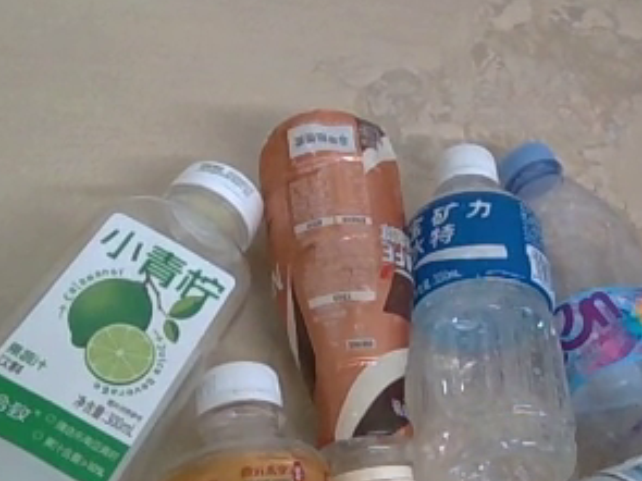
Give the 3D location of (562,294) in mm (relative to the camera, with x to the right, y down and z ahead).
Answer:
(109, 25, 376)

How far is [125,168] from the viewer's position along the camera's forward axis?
386 mm

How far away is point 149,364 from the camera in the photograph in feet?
0.960

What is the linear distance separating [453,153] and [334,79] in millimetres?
97

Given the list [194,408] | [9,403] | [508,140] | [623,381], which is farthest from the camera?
[508,140]

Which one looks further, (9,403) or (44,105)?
(44,105)

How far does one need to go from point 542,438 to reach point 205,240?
0.146m

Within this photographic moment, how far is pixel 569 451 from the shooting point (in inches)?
12.23

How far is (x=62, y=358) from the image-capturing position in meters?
0.284

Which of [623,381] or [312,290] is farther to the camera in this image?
[623,381]

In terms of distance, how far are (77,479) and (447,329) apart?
0.480 feet

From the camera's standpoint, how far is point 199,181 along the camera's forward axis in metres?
0.344

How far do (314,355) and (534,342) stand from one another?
0.282ft

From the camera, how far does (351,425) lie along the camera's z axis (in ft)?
1.022

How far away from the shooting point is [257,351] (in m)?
0.352

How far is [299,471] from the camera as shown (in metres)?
0.272

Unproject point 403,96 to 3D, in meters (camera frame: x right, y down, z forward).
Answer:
(0.047, -0.081, 0.477)

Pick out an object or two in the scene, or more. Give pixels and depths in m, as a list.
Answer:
- lime-labelled bottle (107,347): 0.292 m
